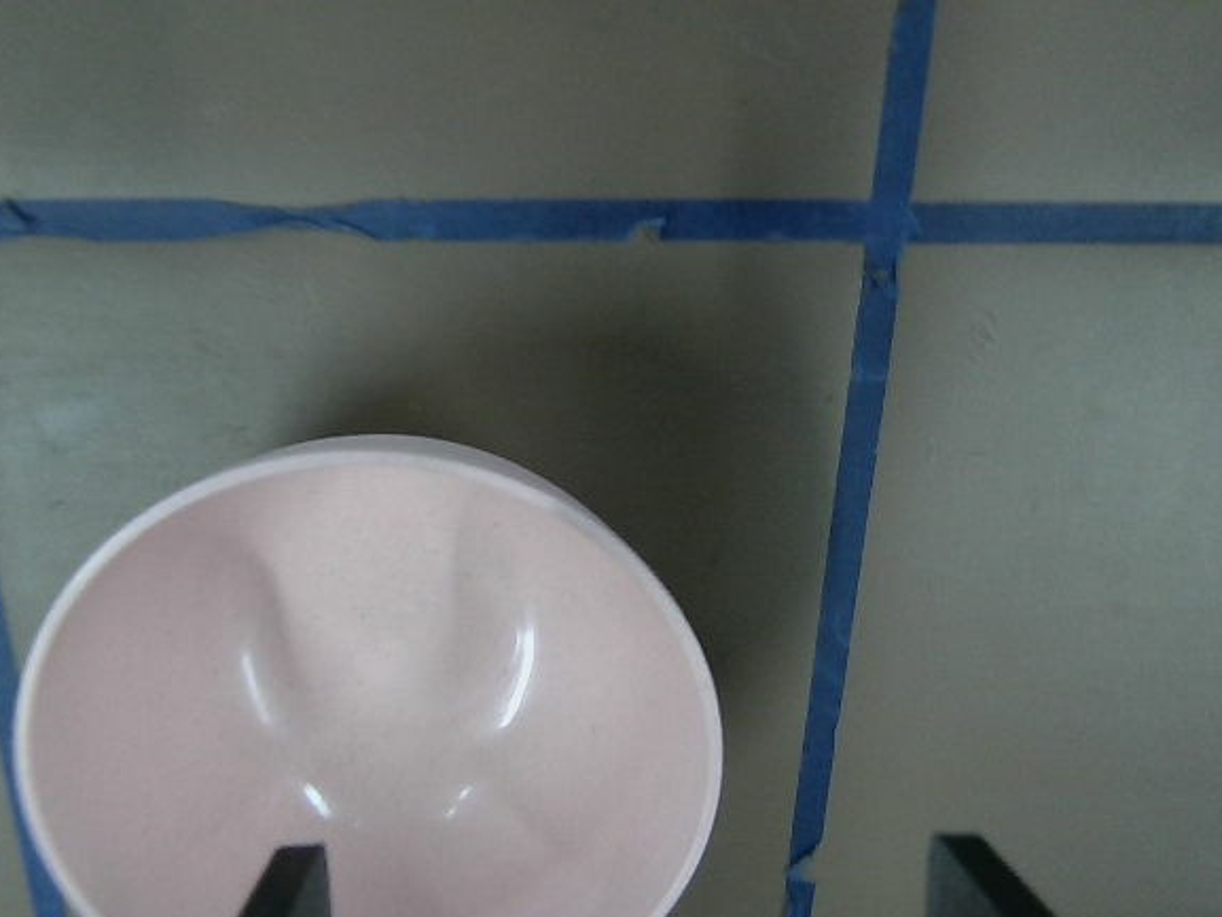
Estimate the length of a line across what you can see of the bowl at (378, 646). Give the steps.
Physical span ≈ 14.6 cm
Edges: (18, 726), (719, 726)
Apparent span = 719 - 18 = 701 px
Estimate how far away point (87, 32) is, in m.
0.215
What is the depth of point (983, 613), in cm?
27.8
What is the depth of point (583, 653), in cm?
25.9
